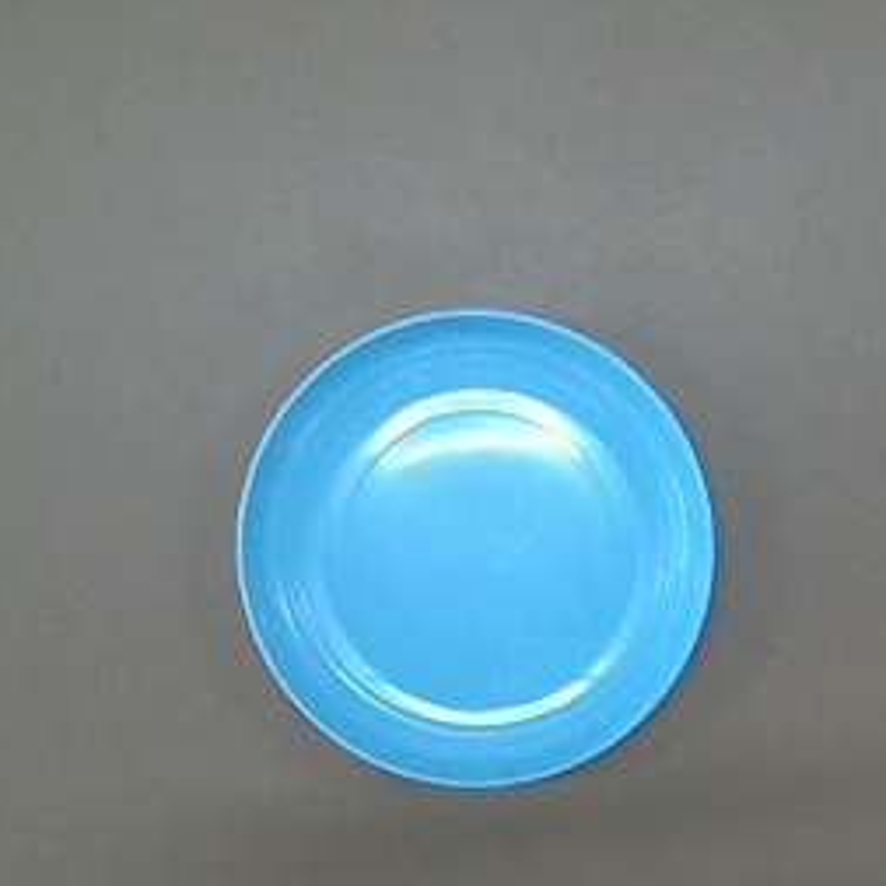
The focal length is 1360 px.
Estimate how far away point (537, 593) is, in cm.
58.3
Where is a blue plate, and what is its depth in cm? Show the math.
Location: (478, 520)
Opposite edges: (309, 380), (645, 717)
Size in the image = sqrt((645 - 309)^2 + (717 - 380)^2) = 476 px
Real size: about 19.8 cm
Depth = focal length * real size / size in the image = 1360 * 19.8 / 476 = 56.6 cm
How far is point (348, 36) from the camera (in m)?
0.567
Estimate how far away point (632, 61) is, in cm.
56.7
